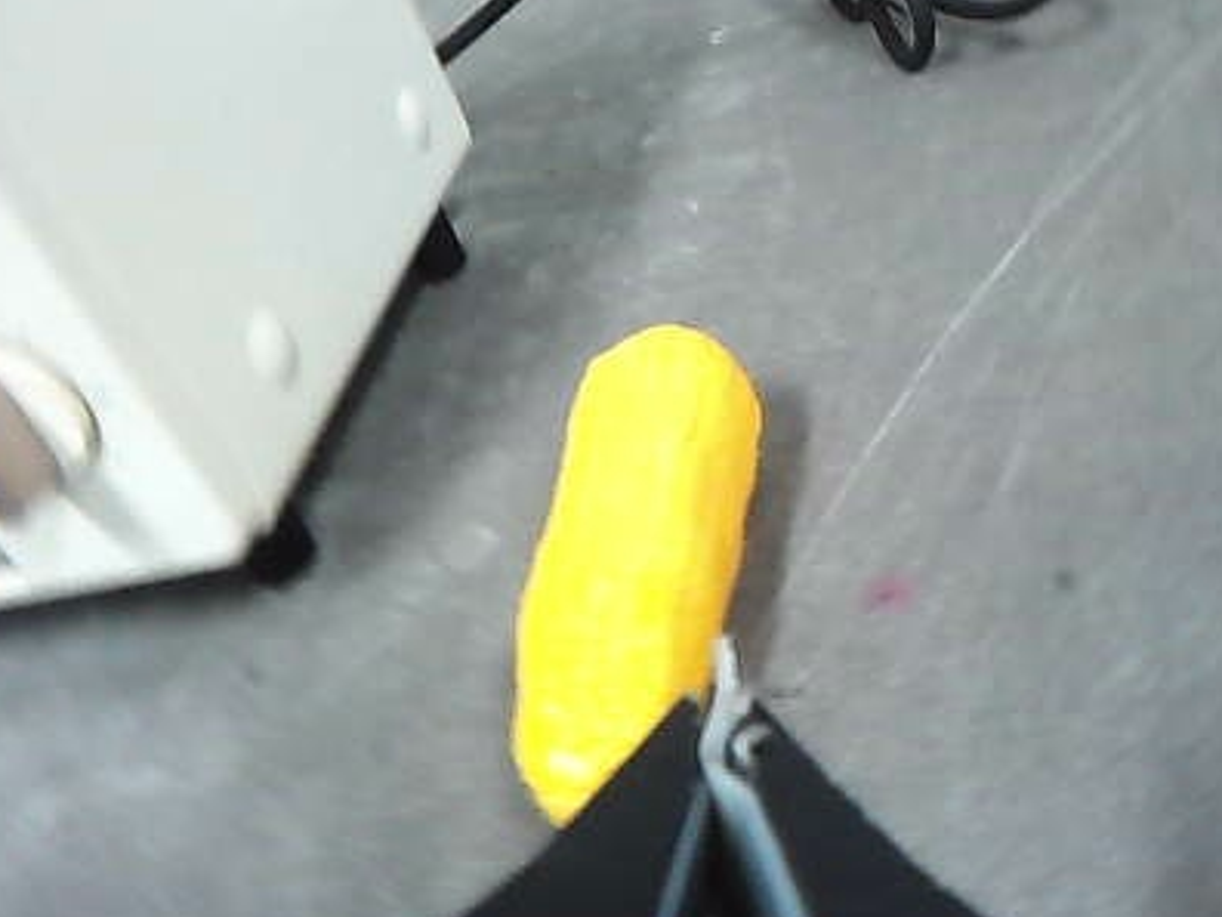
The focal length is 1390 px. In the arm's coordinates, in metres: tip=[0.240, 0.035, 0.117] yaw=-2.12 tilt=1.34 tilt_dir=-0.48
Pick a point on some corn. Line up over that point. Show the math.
Corn: at (631, 563)
Going straight down, the gripper lands: below the picture
Error right in the picture ≈ -0.039 m
Error up in the picture ≈ 0.117 m
Picture right, in the arm's axes = (cos(yaw), sin(yaw)) = (cos(-2.12), sin(-2.12)) = (-0.522, -0.853)
Picture up, in the arm's axes = (-sin(yaw), cos(yaw)) = (0.853, -0.522)
Move = error right × picture right + error up × picture up = -0.039 × (-0.522, -0.853) + 0.117 × (0.853, -0.522) = (0.120, -0.028) m
New position = tip + move = (0.240, 0.035) + (0.120, -0.028) = (0.360, 0.007) m
Length of the move = √(0.120² + (-0.028)²) = 0.123 m
Already lined up (within 0.02 m)? 0.123 ≥ 0.02, so no
